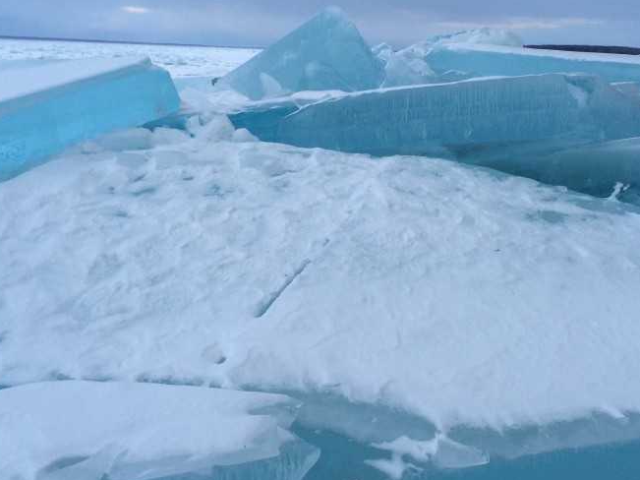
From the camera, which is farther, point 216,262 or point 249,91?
point 249,91

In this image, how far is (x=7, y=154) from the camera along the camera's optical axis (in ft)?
7.23

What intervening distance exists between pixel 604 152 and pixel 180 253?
160 cm

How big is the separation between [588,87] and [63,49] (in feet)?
59.2

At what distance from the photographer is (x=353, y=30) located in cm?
384

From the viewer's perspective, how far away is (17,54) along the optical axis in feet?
38.9

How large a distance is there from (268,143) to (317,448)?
1723 mm

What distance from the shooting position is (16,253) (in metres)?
1.65

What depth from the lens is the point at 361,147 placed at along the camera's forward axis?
256 cm

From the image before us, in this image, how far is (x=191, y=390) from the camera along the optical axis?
1.11 m

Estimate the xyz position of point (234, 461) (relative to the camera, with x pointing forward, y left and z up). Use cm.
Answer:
(97, 13, -36)

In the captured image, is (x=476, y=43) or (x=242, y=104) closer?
(x=242, y=104)

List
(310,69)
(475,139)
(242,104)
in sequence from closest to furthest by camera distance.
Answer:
(475,139)
(242,104)
(310,69)

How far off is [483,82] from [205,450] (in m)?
1.86

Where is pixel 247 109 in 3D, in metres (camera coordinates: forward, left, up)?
(2.94, 0.36, 0.66)

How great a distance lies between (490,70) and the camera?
4.06 m

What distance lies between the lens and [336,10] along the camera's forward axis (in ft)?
12.5

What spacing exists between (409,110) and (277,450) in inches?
69.5

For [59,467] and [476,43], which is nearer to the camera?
[59,467]

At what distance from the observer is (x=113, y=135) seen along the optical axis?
249 cm

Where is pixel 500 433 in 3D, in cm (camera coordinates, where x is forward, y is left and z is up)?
(104, -33, -35)

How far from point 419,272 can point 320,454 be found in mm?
534

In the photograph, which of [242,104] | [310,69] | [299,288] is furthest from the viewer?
[310,69]
